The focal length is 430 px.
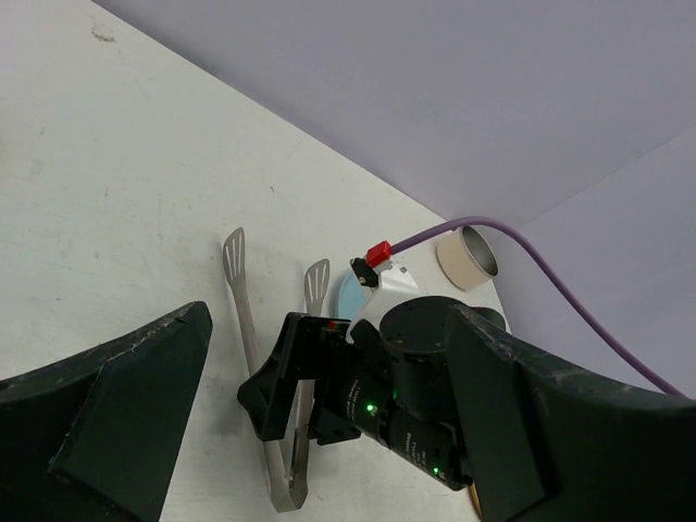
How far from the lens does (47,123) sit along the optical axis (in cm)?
39.5

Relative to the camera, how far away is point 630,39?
64.1 cm

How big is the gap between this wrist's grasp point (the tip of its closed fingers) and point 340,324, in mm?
188

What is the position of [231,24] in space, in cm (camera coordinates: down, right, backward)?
(-32.3, -14.6, -56.9)

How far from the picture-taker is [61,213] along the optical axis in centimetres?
36.3

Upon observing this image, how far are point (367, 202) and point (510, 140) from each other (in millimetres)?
298

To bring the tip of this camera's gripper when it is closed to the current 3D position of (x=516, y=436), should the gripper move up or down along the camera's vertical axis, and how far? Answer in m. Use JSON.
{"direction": "down", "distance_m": 0.018}

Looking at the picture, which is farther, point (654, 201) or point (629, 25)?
point (654, 201)

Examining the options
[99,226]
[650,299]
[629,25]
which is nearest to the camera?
[99,226]

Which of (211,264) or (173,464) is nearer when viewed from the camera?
(173,464)

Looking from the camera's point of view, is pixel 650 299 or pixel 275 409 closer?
pixel 275 409

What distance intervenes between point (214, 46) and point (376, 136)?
0.973 feet

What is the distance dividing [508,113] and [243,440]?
66.6cm

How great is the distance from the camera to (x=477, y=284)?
0.81 meters

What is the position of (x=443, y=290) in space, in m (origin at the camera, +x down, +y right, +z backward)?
(0.046, 0.185, -0.766)

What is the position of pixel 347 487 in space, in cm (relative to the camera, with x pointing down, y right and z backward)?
(22.2, 0.8, -42.2)

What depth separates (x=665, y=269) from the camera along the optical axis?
76.4cm

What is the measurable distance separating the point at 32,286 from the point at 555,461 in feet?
1.20

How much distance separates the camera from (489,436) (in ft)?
0.34

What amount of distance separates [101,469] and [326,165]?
65.3 centimetres

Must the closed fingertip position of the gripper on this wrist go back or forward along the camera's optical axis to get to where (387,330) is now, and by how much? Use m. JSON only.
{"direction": "forward", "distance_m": 0.102}

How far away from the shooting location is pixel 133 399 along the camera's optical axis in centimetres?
9.7

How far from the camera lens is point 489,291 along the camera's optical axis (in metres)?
0.91

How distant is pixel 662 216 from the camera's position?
2.592 ft

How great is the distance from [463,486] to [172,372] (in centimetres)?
22.2

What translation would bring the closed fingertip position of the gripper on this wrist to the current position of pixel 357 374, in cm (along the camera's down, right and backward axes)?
(6.5, 1.8, -16.9)

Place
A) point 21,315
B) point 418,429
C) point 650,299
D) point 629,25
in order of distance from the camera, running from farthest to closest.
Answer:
point 650,299 > point 629,25 > point 21,315 > point 418,429
